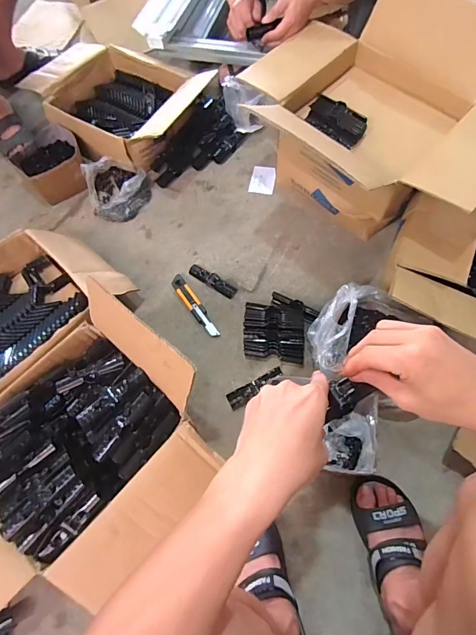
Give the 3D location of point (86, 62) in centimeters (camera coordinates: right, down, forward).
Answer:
(-45.6, -76.8, 113.4)

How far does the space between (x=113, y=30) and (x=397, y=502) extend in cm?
165.7

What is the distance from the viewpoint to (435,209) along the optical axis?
0.796m

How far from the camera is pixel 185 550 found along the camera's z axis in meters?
0.274

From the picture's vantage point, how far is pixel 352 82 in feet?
2.850

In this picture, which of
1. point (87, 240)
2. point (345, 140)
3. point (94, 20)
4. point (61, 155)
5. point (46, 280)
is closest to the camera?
point (345, 140)

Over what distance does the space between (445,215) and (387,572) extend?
2.227 ft

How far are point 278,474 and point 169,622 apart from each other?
0.118 metres

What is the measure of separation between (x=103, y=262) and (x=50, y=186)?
11.80 inches

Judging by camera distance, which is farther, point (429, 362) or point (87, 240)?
point (87, 240)

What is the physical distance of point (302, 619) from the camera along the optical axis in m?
0.673

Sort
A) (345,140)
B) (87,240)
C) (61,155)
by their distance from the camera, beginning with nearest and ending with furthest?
(345,140) → (87,240) → (61,155)

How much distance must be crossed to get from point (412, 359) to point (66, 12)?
71.65 inches

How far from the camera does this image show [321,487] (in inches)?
28.32

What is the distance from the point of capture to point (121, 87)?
115.0 cm

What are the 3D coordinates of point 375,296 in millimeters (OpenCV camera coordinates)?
(287, -44, 783)

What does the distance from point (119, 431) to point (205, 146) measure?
802mm

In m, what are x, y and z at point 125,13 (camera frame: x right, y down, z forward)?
(-0.397, -1.075, 1.322)

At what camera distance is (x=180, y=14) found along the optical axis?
1060 mm

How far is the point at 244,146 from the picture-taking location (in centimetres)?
108.4

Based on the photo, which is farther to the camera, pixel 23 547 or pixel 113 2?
pixel 113 2

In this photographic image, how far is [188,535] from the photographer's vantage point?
0.913ft
